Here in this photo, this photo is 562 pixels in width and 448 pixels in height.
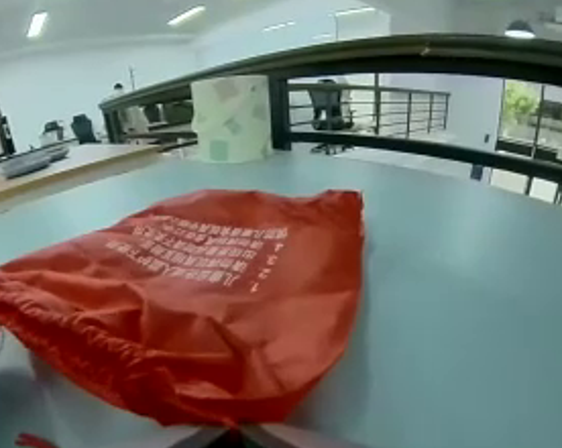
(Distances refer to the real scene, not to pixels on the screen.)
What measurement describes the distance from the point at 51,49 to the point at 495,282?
6949mm

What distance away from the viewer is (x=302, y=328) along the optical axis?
0.164 meters

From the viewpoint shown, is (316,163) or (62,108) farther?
(62,108)

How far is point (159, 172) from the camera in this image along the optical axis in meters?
0.660

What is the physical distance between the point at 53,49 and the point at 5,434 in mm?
6868

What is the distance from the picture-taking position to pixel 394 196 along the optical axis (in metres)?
0.435

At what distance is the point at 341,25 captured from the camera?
465.5cm

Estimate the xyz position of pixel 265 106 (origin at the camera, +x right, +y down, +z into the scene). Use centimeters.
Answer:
(-3.1, -26.1, 67.4)

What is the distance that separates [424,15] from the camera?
4.457m

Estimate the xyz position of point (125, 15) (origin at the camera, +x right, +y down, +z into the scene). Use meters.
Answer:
(-2.809, -4.100, 4.944)

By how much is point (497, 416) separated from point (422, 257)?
16.5 cm

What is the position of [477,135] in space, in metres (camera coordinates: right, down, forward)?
(3.781, -1.776, 5.493)

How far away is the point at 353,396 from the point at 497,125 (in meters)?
6.806

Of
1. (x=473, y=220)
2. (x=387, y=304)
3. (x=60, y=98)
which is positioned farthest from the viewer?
(x=60, y=98)

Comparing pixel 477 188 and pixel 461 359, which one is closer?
pixel 461 359

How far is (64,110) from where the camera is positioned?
4.870 metres

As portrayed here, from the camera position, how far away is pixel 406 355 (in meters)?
0.168

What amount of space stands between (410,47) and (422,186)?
31.4 centimetres

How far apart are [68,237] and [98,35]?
658.1 cm

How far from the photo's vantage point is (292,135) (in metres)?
0.896

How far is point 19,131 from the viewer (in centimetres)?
437.0

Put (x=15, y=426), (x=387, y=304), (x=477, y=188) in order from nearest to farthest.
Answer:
(x=15, y=426)
(x=387, y=304)
(x=477, y=188)

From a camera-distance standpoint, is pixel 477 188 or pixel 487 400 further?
pixel 477 188
